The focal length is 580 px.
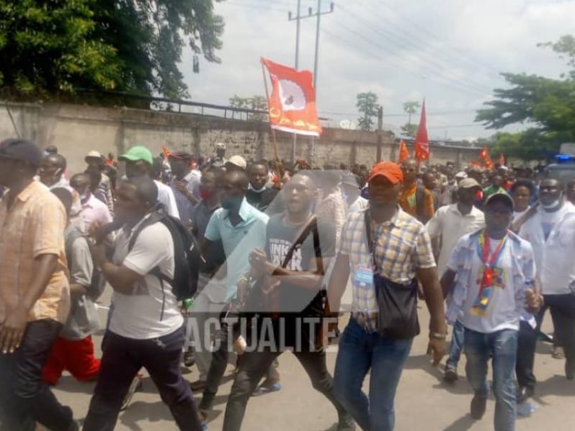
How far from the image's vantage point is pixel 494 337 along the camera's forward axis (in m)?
3.50

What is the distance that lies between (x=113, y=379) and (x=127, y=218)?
826 mm

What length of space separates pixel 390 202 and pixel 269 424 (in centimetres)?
191

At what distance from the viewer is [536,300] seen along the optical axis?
3.58m

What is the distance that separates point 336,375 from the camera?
10.3ft

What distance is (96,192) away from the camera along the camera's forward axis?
6.32 metres

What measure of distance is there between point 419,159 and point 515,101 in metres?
16.7

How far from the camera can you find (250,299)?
3.32 metres

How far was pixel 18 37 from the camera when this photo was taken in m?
14.6

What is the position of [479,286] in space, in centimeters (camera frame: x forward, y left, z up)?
(358, -118, -44)

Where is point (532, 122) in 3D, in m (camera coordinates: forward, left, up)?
(26.00, -10.93, 4.17)

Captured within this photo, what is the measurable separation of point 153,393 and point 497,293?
2573mm

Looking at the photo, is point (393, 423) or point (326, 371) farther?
point (326, 371)

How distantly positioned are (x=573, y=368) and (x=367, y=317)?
9.18 ft

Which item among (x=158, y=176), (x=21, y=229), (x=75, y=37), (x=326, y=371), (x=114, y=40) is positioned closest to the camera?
(x=21, y=229)

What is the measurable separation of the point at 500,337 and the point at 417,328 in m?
0.79

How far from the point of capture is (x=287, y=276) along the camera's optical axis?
3.15 m

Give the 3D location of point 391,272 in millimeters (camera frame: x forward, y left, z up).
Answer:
(2914, -521, -287)

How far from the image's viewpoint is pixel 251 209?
3.99 m

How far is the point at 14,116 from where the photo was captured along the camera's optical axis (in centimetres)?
1412

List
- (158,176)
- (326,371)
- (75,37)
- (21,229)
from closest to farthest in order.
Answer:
(21,229) → (326,371) → (158,176) → (75,37)

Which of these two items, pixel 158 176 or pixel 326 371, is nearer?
pixel 326 371

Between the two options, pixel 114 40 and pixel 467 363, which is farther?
pixel 114 40
